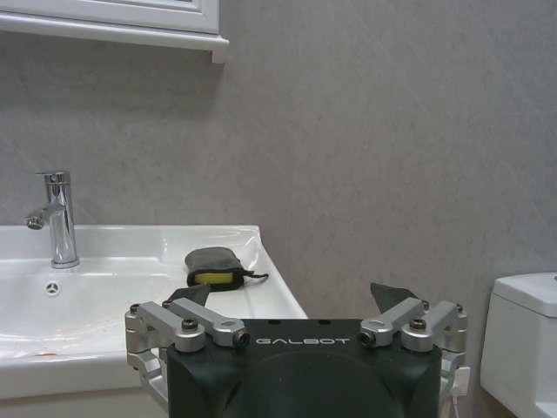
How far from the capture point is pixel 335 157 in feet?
2.745

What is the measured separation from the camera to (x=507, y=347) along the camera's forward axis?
90.0 cm

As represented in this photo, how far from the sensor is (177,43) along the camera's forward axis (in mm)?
635

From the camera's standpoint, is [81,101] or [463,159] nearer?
[81,101]

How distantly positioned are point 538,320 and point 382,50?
0.760 metres

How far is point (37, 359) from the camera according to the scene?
324 mm

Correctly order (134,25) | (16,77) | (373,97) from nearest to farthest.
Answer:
(134,25) < (16,77) < (373,97)

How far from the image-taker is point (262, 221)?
82.7 cm

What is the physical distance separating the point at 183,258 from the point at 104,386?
411 mm

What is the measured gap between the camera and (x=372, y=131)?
84.4cm

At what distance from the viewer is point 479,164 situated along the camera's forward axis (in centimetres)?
91.2

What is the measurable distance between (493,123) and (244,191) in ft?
2.264

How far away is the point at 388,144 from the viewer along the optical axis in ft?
2.812

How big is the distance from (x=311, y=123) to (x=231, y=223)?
0.306 metres

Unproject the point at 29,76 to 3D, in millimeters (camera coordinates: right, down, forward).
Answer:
(-498, -277, 687)

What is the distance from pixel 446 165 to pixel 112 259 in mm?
851

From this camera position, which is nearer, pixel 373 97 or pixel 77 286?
pixel 77 286

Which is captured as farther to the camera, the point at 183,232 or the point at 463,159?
the point at 463,159

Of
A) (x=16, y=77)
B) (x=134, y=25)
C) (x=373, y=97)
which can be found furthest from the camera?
(x=373, y=97)

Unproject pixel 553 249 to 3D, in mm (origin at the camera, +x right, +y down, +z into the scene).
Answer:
(824, 111, 994)

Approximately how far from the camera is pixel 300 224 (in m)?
0.846

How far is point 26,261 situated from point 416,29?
1030 millimetres

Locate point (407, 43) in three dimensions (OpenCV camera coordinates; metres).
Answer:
(0.328, -0.412, 0.827)
